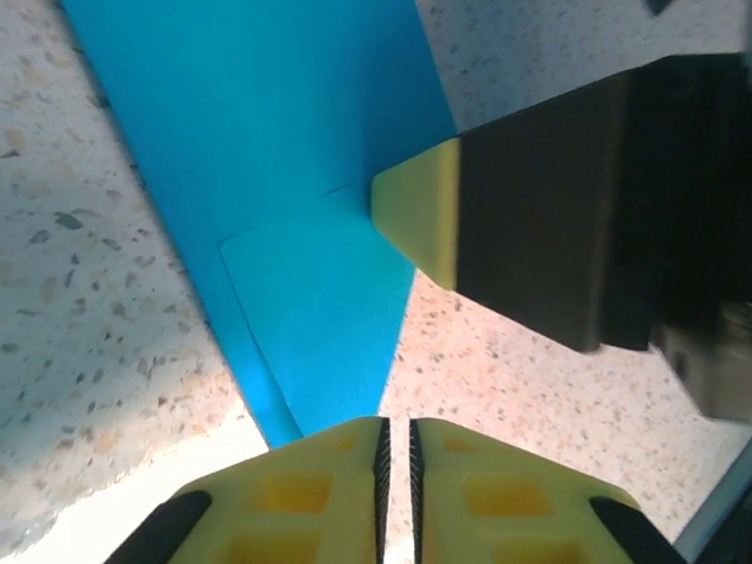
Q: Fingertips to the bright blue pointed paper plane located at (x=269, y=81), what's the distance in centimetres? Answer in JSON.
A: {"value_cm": 9.3}
